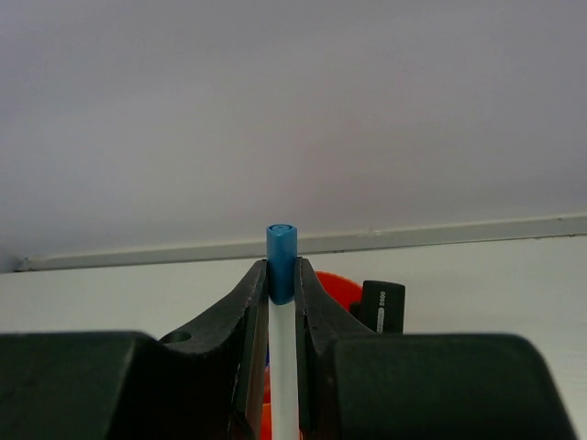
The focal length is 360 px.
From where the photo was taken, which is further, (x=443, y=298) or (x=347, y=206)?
(x=347, y=206)

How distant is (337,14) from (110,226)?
0.42 m

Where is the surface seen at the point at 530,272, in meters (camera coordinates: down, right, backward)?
(0.044, 0.208, -0.318)

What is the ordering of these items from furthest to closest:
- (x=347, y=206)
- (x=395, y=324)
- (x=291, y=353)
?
(x=347, y=206) → (x=395, y=324) → (x=291, y=353)

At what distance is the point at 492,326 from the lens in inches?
11.57

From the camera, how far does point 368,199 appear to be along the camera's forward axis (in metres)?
0.40

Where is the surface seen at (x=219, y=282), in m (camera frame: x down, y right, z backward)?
(0.072, -0.091, -0.435)

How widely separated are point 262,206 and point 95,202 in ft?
0.76

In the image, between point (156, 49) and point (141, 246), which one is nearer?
point (156, 49)

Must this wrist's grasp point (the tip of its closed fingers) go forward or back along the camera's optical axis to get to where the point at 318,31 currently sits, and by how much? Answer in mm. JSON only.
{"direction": "forward", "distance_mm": 135}

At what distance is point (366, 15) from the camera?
270mm

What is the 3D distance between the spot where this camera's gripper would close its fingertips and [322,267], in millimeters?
250

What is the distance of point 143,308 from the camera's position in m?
0.44

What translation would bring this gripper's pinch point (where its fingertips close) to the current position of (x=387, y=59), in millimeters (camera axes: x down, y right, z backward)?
(-151, 79, -141)

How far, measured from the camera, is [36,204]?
0.51 metres

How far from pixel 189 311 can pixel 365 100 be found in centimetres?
29.5

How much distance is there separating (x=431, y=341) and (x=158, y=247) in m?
0.54

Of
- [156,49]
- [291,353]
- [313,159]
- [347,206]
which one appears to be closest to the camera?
[291,353]

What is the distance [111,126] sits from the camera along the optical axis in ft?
1.26

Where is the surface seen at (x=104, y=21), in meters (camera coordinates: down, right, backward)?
(-0.170, -0.162, -0.303)

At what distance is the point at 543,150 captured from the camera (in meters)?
0.32

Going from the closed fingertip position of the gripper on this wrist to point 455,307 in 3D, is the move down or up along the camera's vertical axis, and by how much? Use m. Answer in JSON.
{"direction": "down", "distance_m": 0.055}

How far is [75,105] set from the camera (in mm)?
372

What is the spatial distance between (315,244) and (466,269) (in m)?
0.17

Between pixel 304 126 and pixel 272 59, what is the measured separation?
69 mm

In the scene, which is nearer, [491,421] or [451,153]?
[491,421]

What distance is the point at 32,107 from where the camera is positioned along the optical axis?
38.2 cm
